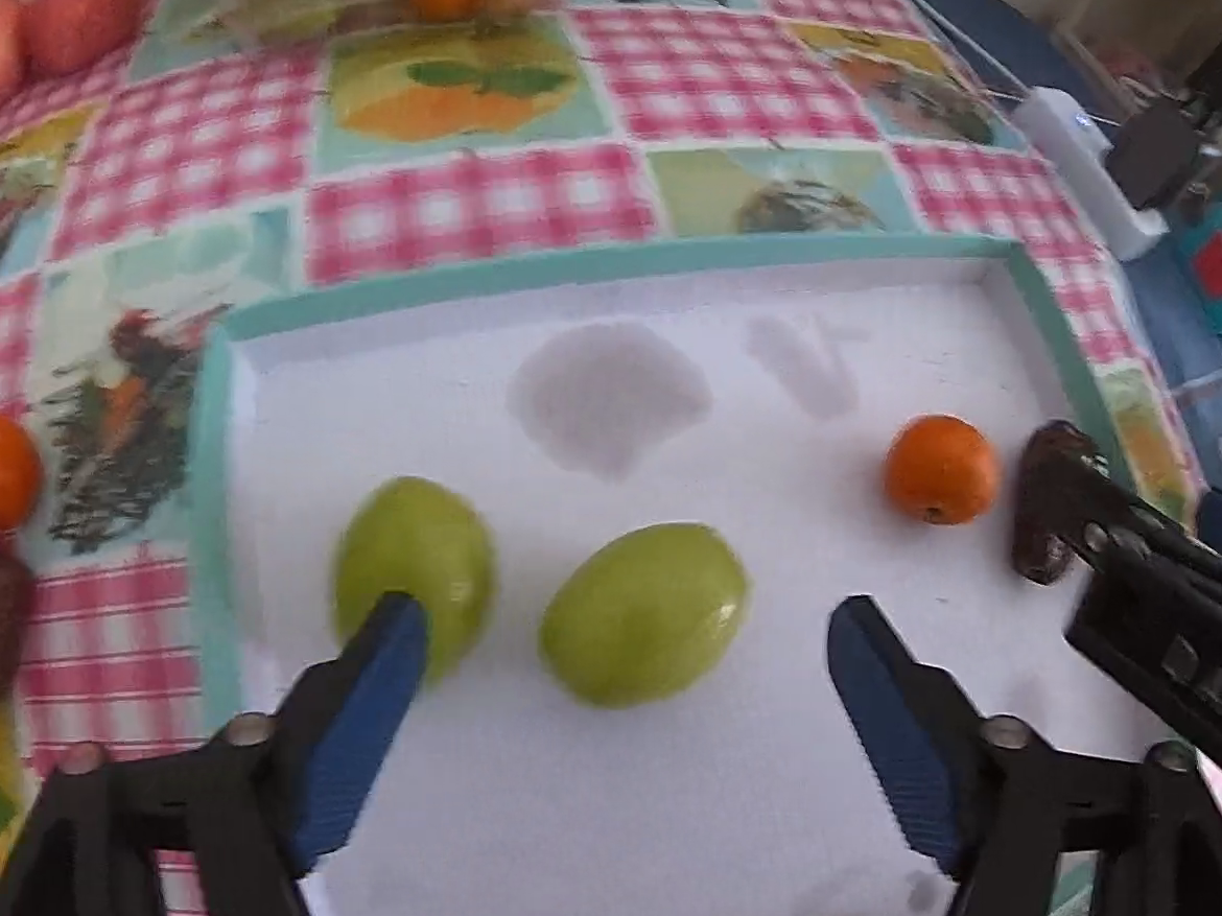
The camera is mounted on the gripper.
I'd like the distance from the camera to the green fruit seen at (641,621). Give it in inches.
It's roughly 5.3 inches from the lens.
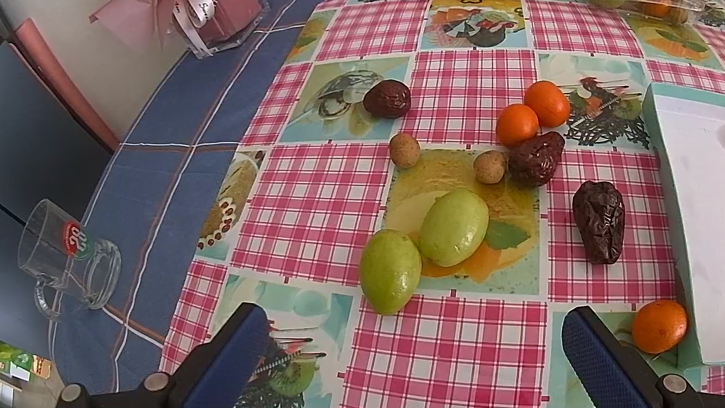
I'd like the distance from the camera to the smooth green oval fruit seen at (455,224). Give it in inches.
It's roughly 8.4 inches from the lens.
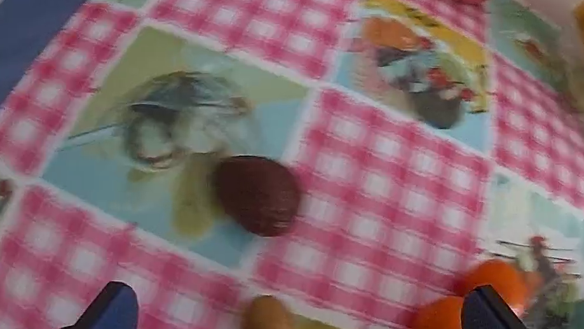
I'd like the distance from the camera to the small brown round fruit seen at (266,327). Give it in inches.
It's roughly 5.9 inches from the lens.
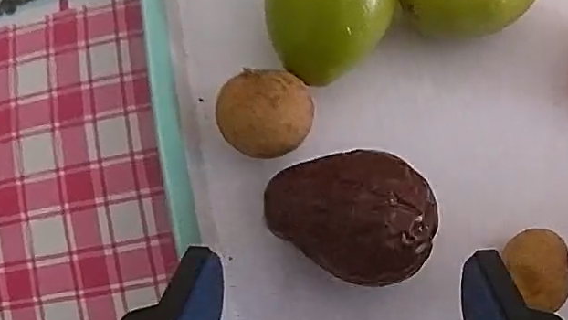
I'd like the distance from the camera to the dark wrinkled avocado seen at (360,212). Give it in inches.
It's roughly 5.3 inches from the lens.
